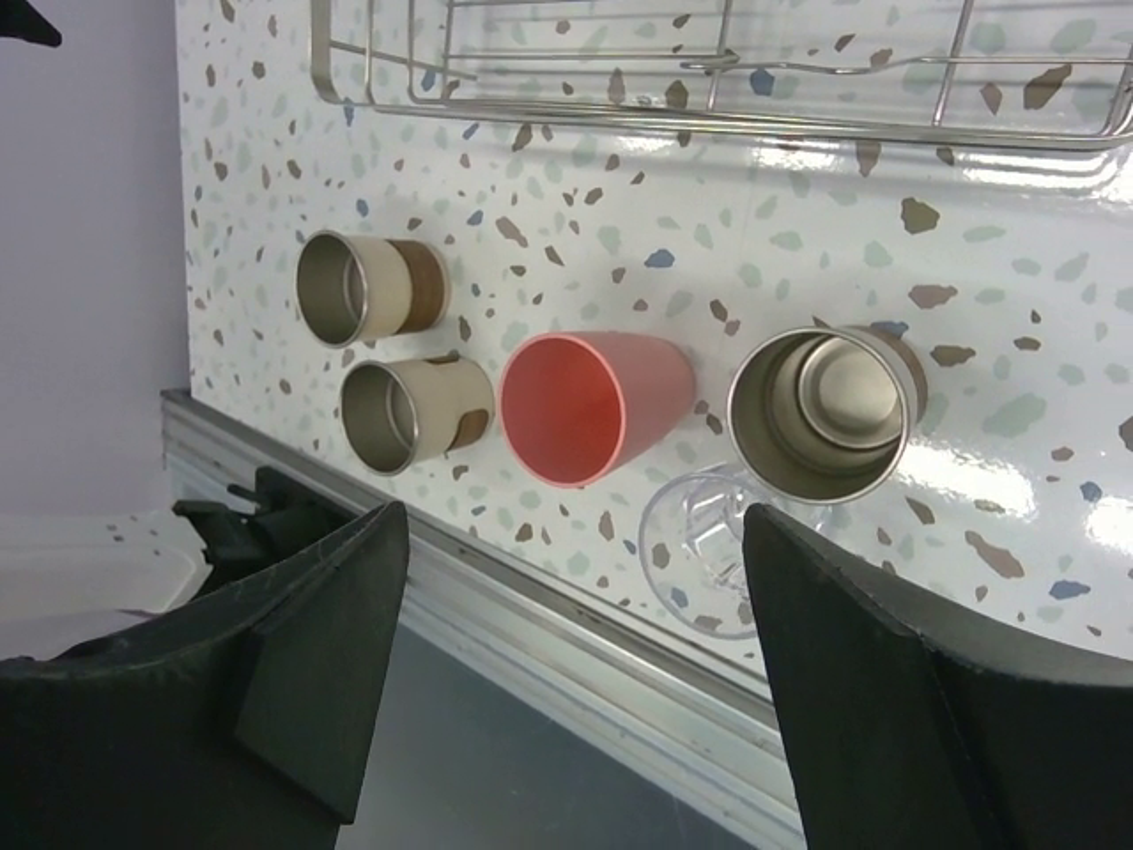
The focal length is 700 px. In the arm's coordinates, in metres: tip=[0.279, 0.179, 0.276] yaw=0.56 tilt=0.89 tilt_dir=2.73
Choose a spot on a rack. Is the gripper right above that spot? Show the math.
Rack: pixel (926, 71)
Where the gripper would land: (866, 396)
Offset right in the image ≈ 0.018 m
Offset up in the image ≈ 0.154 m
Image right, in the arm's axes = (cos(yaw), sin(yaw)) = (cos(0.56), sin(0.56)) = (0.847, 0.531)
Image up, in the arm's axes = (-sin(yaw), cos(yaw)) = (-0.531, 0.847)
Move = offset right × image right + offset up × image up = 0.018 × (0.847, 0.531) + 0.154 × (-0.531, 0.847) = (-0.067, 0.140) m
Target = tip + move = (0.279, 0.179) + (-0.067, 0.140) = (0.212, 0.319) m
Distance to move = √((-0.067)² + 0.140²) = 0.155 m
Lined up (within 0.02 m)? 0.155 ≥ 0.02, so no
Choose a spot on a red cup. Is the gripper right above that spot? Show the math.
Red cup: pixel (588, 397)
Where the gripper would land: (866, 396)
Offset right in the image ≈ -0.151 m
Offset up in the image ≈ -0.007 m
Image right, in the arm's axes = (cos(yaw), sin(yaw)) = (cos(0.56), sin(0.56)) = (0.847, 0.531)
Image up, in the arm's axes = (-sin(yaw), cos(yaw)) = (-0.531, 0.847)
Move = offset right × image right + offset up × image up = -0.151 × (0.847, 0.531) + (-0.007) × (-0.531, 0.847) = (-0.124, -0.086) m
Target = tip + move = (0.279, 0.179) + (-0.124, -0.086) = (0.155, 0.093) m
Distance to move = √((-0.124)² + (-0.086)²) = 0.151 m
Lined up (within 0.02 m)? 0.151 ≥ 0.02, so no
